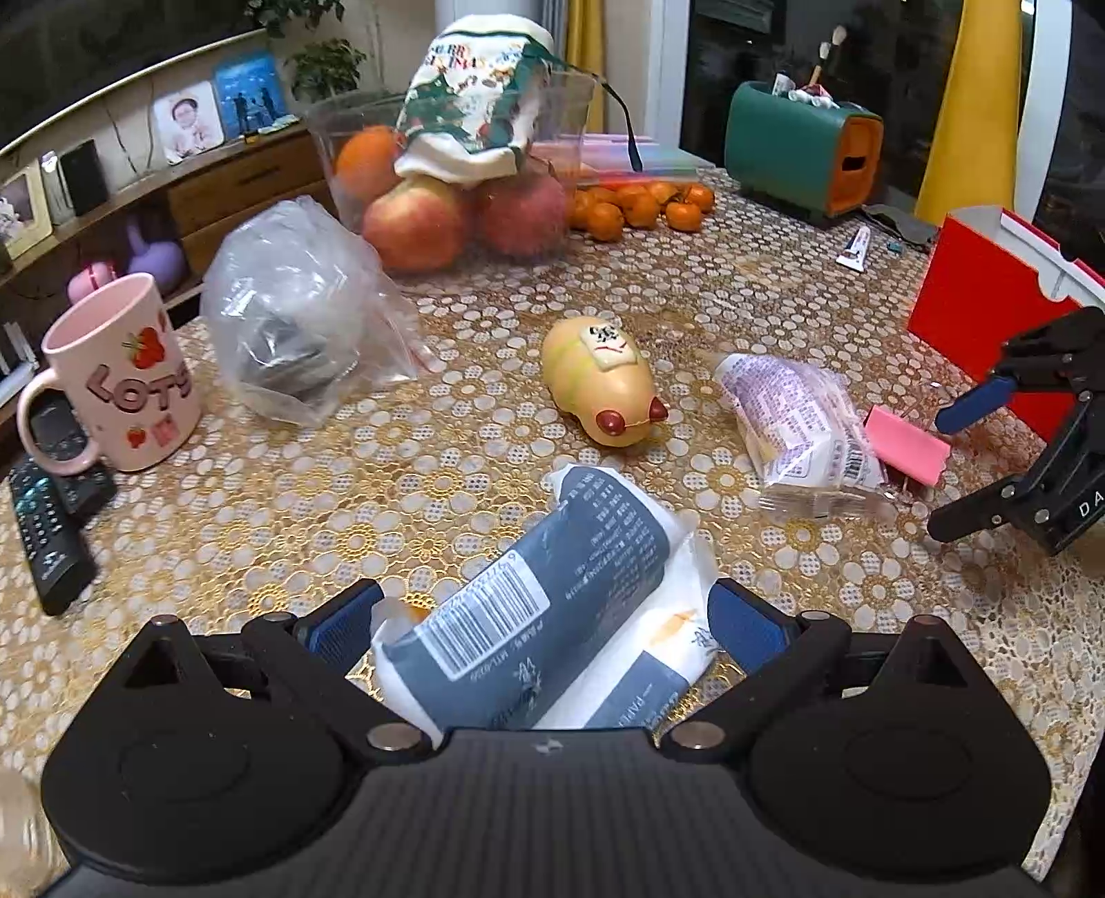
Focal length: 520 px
### Answer with the object that is smaller in real life, the tan egg-shaped toy at 596,375 or the orange-fronted green tissue holder at 811,157.
tan egg-shaped toy

### Relative to the orange-fronted green tissue holder at 811,157, tell me if the tan egg-shaped toy at 596,375 is right or left in the image.
left

### If the tan egg-shaped toy at 596,375 were picked up and set down at the red box at 972,298, which way would it have moved across the image: left or right?
right

### For reaching the orange-fronted green tissue holder at 811,157, does the tan egg-shaped toy at 596,375 go up or down in the picture?
up

### Answer farther or closer: relative to the camera, which way must the orange-fronted green tissue holder at 811,157 move to reach the tan egg-shaped toy at 596,375?
closer

